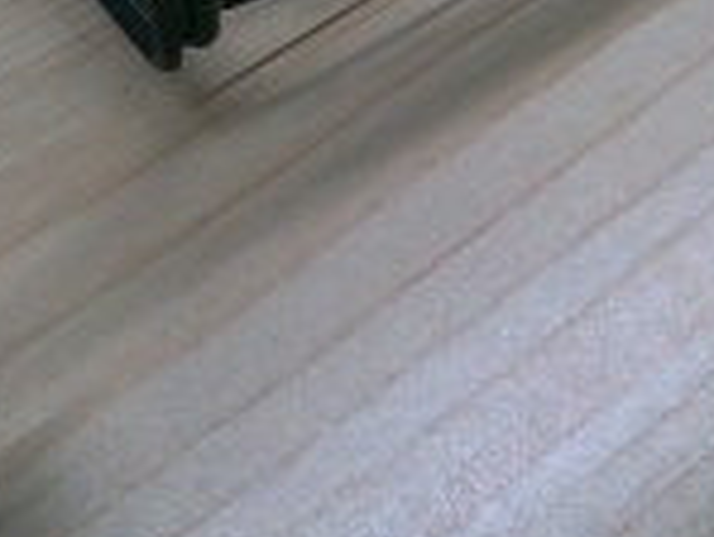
Query: How far off is the point at (711, 88) from whoever took this picture, in inches? Tell me briefly.
Result: Somewhere near 4.8 in.
Query: How far off is the point at (256, 457) from whoever took this picture, in inches? Tell me briefly.
Result: Somewhere near 4.0 in.
Query: How far off is the point at (280, 237) from whoever took this picture, in inches? Tell me briefly.
Result: Somewhere near 4.5 in.
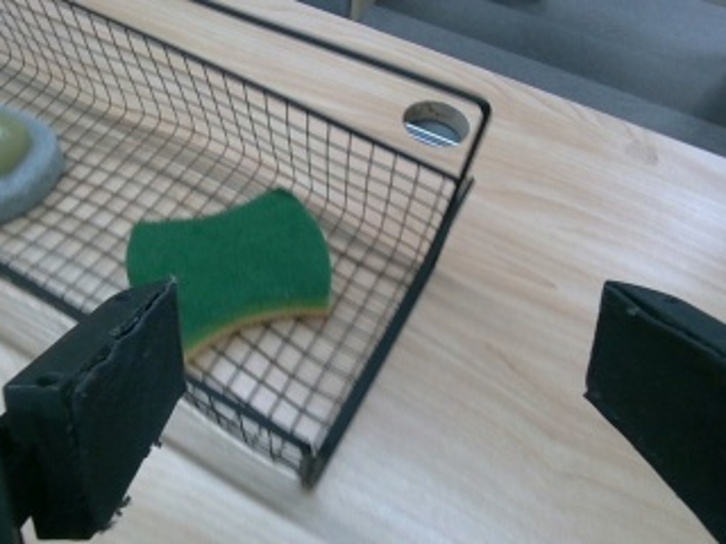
Query: How far off is the point at (618, 57) from whoever took this picture, in inches? Tell me briefly.
Result: Somewhere near 58.2 in.
Query: How far off is the point at (389, 87) from whoever took this picture, in inches? Tell me briefly.
Result: Somewhere near 15.0 in.
Query: How far off is the point at (475, 404) from whoever took this picture, in inches? Tell me briefly.
Result: Somewhere near 9.9 in.
